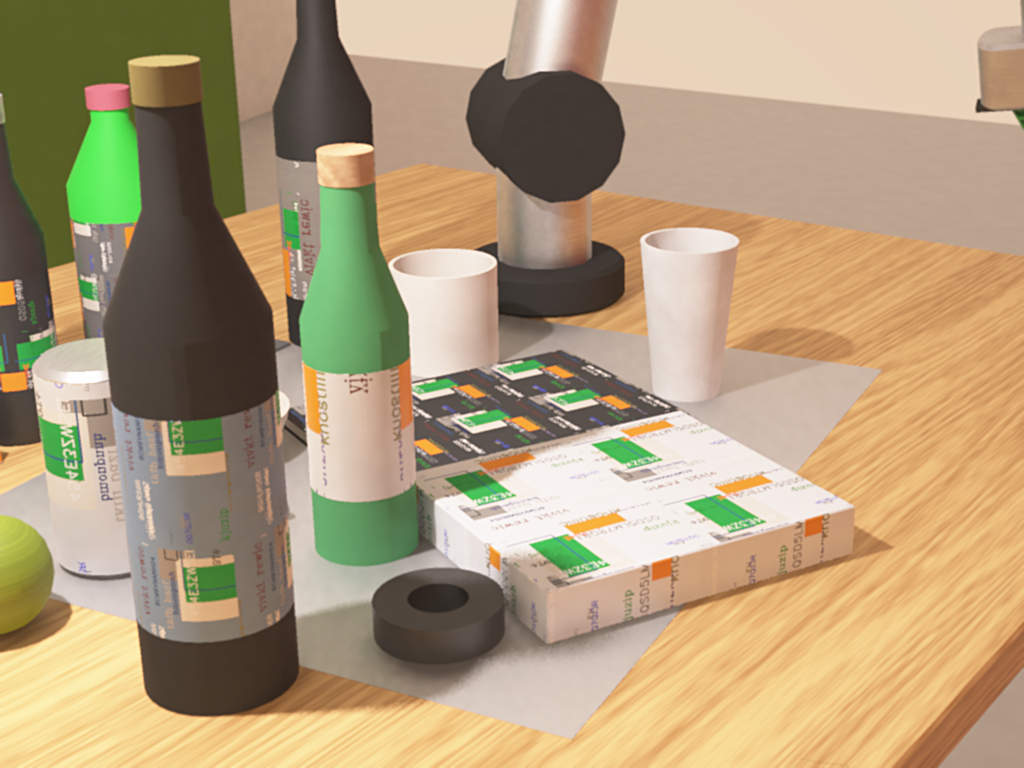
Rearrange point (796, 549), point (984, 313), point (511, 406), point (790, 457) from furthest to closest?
point (984, 313), point (511, 406), point (790, 457), point (796, 549)

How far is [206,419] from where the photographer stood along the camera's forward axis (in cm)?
68.7

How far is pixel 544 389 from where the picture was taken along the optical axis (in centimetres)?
110.9

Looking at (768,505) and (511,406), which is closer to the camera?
(768,505)

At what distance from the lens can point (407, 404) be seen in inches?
34.12

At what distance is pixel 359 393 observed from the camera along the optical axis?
84.4cm

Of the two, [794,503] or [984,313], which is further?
[984,313]

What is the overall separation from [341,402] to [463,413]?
23.0cm

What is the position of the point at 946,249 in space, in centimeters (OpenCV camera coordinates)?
(40.8, -12.6, 147.0)

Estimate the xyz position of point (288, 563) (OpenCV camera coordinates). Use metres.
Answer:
(-0.107, 0.086, 0.747)

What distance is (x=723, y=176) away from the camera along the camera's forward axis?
461.3 centimetres

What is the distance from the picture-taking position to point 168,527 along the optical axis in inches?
27.75

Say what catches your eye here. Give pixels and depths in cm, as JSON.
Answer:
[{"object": "bottle", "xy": [357, 377], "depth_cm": 84.1}, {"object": "box", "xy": [627, 522], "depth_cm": 85.8}]

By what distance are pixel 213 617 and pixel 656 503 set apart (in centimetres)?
27.4

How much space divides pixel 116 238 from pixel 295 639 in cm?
43.5

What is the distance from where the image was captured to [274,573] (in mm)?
733

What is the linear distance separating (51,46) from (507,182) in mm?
1641

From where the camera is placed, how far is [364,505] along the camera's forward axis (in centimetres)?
86.7
